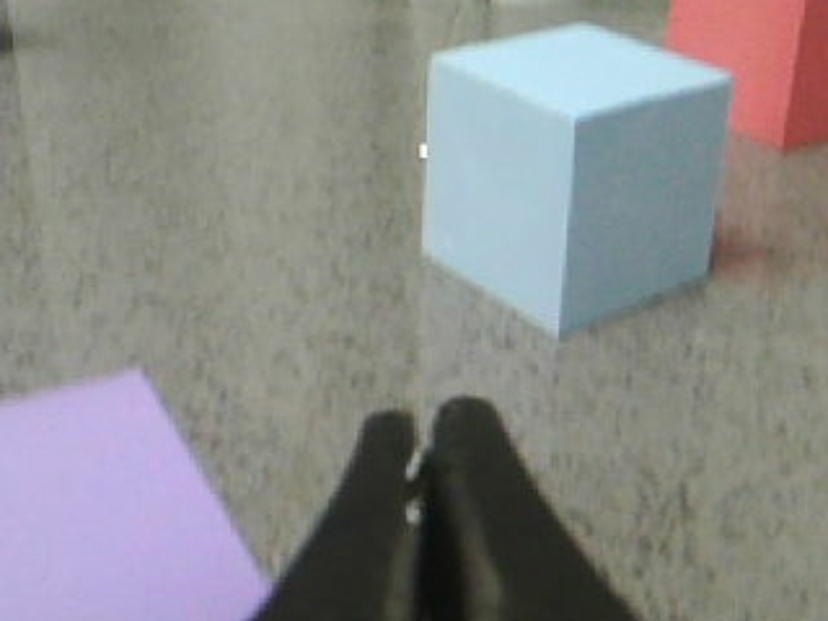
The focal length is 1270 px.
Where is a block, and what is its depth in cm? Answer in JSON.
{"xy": [575, 138], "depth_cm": 31.8}
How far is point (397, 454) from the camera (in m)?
0.102
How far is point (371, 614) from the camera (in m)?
0.079
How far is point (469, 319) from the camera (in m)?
0.344
